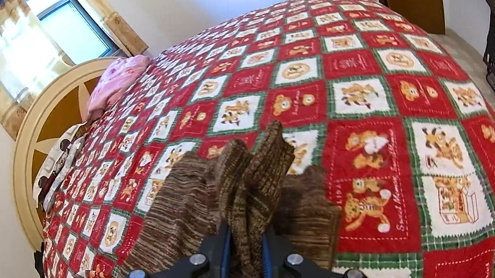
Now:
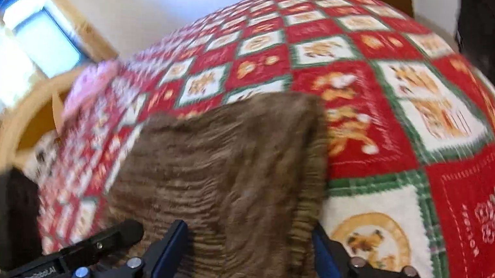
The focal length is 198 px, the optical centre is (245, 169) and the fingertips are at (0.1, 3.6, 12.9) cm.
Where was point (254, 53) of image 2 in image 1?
[290, 85]
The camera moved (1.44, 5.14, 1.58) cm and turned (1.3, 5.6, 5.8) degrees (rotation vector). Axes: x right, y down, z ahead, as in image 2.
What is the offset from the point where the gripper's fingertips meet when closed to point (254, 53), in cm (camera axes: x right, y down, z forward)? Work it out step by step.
Match in image 1: (290, 85)
Lens distortion: too large to triangulate
Estimated depth ~ 26.1 cm
Right of the camera ~ 1.4 cm
Down from the camera ~ -17.7 cm
Offset = (right, down, depth) - fingertips = (1.4, -17.7, 26.1) - (0.1, 3.6, 12.9) = (1.3, -21.3, 13.2) cm
If I closed now, would that point be between the fingertips? no
